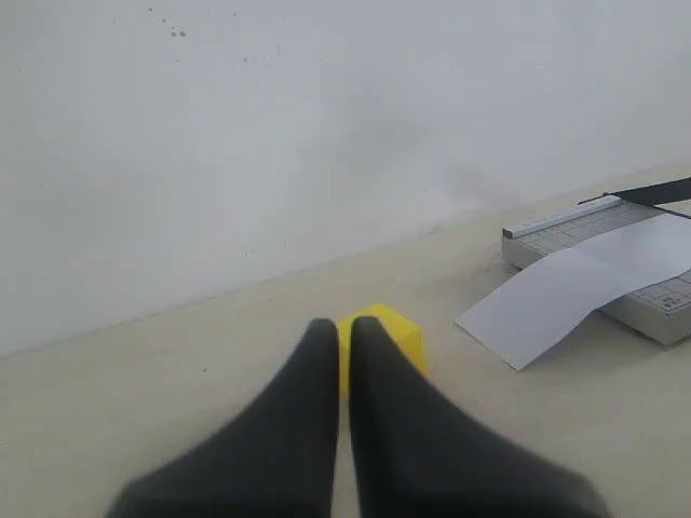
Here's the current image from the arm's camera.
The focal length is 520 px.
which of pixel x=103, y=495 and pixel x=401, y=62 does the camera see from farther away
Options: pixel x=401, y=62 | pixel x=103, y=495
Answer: pixel x=401, y=62
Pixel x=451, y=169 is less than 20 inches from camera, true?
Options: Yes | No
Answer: No
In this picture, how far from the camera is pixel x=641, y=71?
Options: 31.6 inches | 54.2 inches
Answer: 31.6 inches
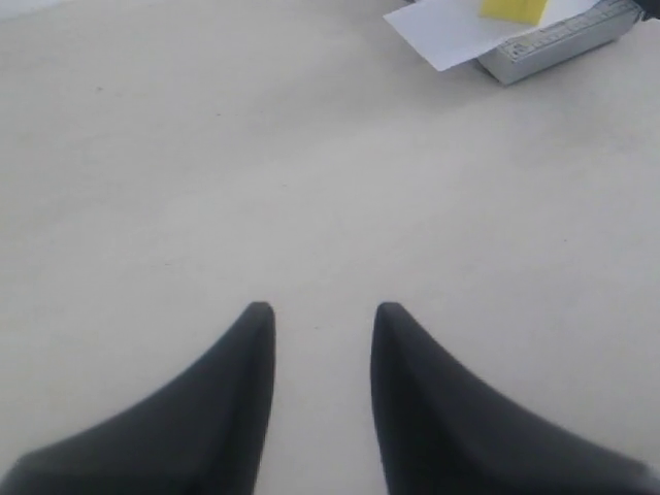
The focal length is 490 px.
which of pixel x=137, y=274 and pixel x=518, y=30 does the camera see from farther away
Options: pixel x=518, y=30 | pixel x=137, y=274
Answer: pixel x=518, y=30
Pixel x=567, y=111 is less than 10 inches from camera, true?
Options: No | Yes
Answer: No
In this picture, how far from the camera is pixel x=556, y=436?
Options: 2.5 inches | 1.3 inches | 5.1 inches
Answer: 2.5 inches
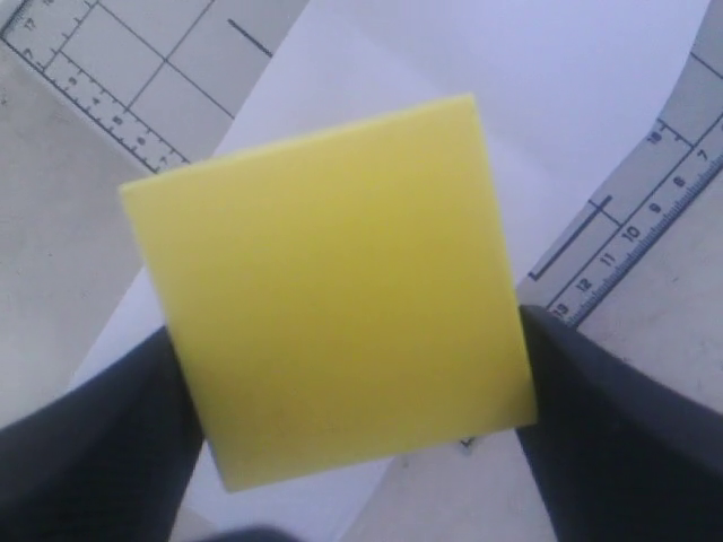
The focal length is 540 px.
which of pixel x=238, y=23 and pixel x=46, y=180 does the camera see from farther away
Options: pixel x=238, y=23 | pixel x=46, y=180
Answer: pixel x=46, y=180
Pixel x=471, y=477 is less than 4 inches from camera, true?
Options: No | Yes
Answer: Yes
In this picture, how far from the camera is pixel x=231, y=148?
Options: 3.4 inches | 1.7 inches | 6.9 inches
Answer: 6.9 inches
